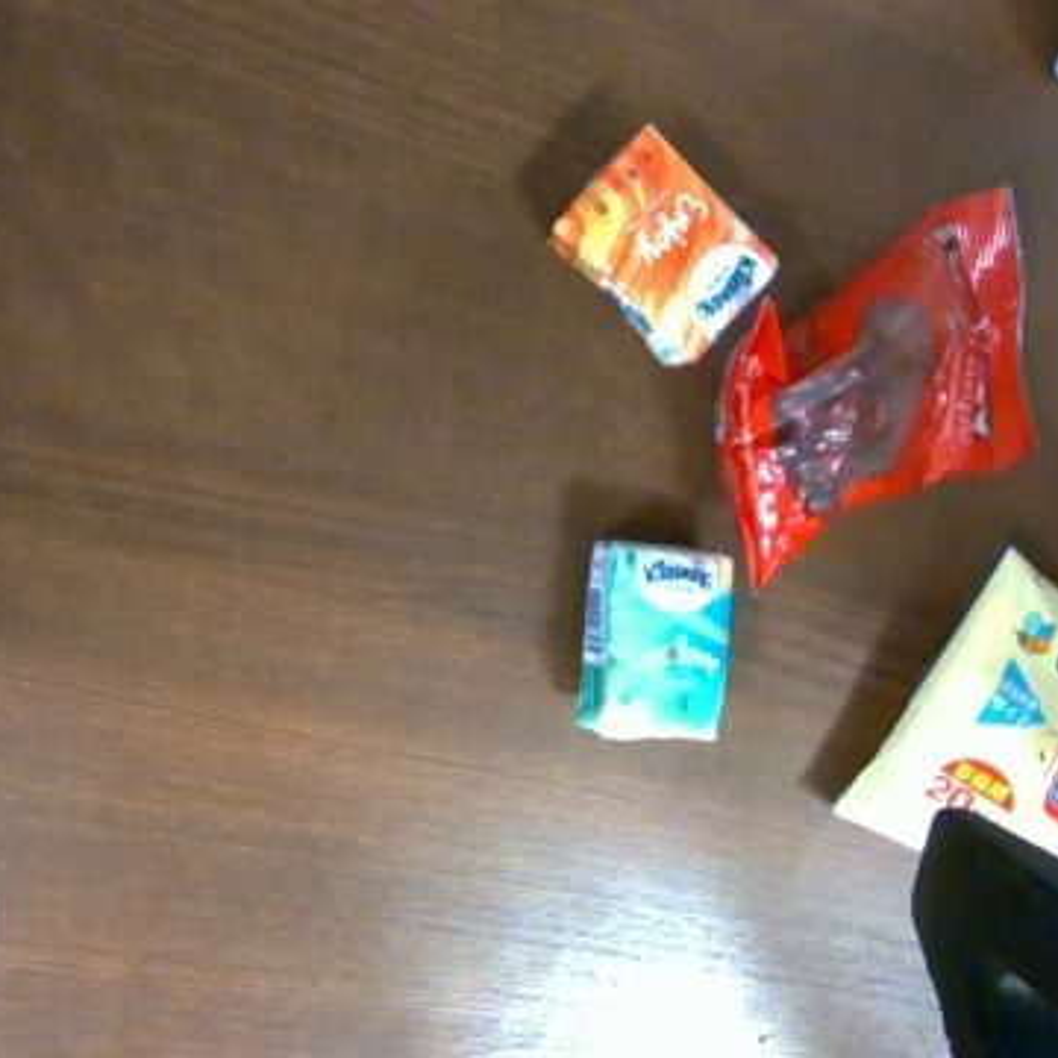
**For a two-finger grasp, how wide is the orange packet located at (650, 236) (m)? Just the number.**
0.052

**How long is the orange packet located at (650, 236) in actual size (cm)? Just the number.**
7.3

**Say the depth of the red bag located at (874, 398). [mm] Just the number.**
363

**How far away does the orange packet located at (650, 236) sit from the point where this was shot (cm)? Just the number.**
35.1

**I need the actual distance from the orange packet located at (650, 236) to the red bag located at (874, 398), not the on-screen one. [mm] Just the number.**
106

